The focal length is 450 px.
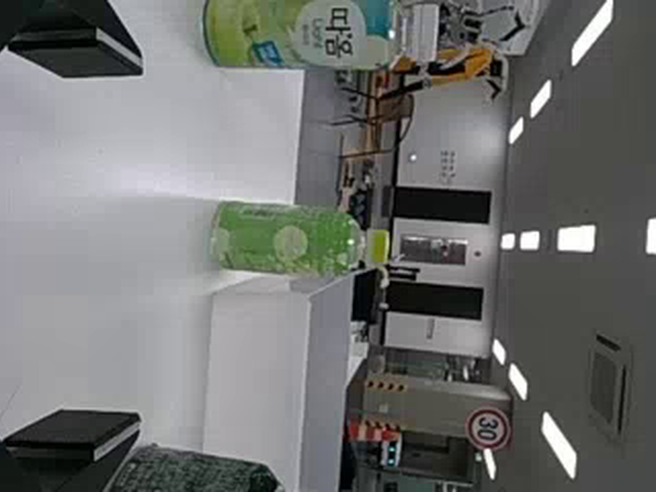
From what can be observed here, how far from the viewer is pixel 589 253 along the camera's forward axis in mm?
4530

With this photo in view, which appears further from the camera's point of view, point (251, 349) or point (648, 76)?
point (648, 76)

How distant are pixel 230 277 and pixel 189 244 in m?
0.092

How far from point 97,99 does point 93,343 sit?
0.139 meters

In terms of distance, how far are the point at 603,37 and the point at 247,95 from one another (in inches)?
222.97

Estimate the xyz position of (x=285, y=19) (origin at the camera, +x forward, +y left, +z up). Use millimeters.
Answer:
(332, 31, 169)

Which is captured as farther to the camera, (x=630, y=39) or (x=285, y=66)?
(x=630, y=39)

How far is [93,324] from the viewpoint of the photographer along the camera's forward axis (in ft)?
0.870

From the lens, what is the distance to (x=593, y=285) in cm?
433.0

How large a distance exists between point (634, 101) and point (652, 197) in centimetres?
106.7

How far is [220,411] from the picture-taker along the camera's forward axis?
0.410 meters

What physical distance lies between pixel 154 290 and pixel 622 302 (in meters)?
4.304

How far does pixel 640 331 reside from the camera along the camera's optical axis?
3306 millimetres

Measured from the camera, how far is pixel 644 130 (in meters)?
3.552

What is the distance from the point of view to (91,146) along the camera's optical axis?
25.2 cm

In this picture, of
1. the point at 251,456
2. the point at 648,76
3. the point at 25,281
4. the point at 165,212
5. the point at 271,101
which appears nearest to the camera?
the point at 25,281

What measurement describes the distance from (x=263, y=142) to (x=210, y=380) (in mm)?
259

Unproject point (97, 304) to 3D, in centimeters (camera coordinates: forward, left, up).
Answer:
(26.7, 13.4, -3.4)

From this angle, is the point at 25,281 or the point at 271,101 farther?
the point at 271,101

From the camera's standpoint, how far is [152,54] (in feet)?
0.971

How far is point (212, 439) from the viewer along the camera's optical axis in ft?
1.346

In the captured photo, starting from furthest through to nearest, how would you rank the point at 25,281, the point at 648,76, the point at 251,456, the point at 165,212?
the point at 648,76, the point at 251,456, the point at 165,212, the point at 25,281

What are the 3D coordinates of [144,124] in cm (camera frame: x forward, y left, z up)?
(29.5, 11.8, 7.9)
